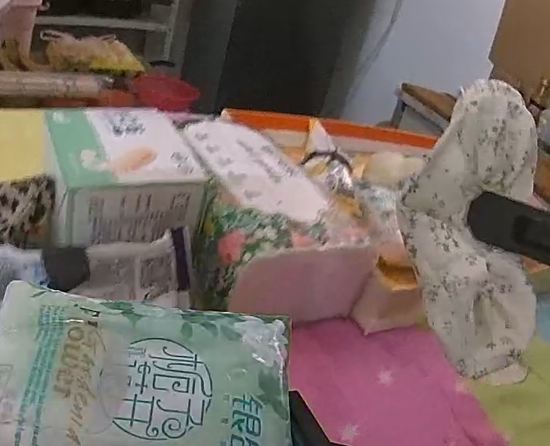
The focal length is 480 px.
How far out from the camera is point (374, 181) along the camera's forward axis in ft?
1.323

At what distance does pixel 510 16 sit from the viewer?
61.75 inches

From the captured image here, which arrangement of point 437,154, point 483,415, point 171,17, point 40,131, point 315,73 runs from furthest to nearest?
1. point 315,73
2. point 171,17
3. point 40,131
4. point 483,415
5. point 437,154

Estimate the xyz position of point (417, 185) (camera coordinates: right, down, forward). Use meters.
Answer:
(0.045, -0.012, 0.146)

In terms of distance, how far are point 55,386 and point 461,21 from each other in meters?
2.085

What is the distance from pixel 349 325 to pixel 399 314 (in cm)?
3.1

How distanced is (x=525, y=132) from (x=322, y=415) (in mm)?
152

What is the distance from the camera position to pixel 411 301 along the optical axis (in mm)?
272

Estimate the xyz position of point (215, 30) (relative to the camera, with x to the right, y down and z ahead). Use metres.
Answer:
(-0.217, -0.847, 2.009)

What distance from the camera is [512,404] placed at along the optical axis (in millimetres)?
266

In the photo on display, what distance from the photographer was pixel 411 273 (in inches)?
13.33

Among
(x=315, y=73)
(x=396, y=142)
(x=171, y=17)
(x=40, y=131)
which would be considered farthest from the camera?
(x=315, y=73)

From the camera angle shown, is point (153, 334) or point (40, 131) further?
point (40, 131)

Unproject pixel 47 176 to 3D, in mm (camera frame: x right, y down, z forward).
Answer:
(-109, -25, 217)

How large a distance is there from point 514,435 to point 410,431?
83 millimetres

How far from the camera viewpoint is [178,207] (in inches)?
8.74

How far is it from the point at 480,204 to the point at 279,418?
110 mm

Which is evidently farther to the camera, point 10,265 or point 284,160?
point 284,160

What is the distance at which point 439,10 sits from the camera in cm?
186.6

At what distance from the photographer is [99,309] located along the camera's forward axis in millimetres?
107

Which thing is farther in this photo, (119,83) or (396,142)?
(119,83)

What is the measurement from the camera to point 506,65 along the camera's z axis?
5.317ft

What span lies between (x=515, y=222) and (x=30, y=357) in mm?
163
